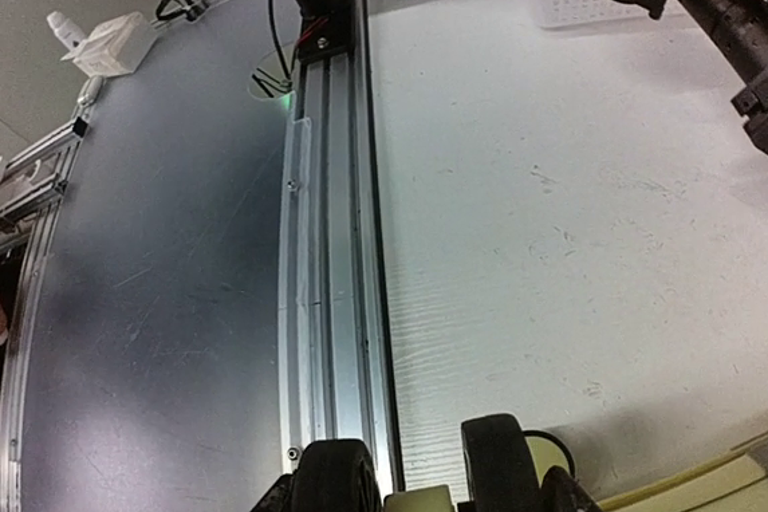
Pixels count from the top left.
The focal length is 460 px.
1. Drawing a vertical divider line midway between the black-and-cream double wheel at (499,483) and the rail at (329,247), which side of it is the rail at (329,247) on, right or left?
left
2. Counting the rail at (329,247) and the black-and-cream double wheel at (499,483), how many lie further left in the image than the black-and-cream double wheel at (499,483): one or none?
one
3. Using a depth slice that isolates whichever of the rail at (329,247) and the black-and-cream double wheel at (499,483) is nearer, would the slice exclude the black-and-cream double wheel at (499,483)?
no
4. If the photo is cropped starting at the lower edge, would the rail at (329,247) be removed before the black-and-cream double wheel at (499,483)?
no
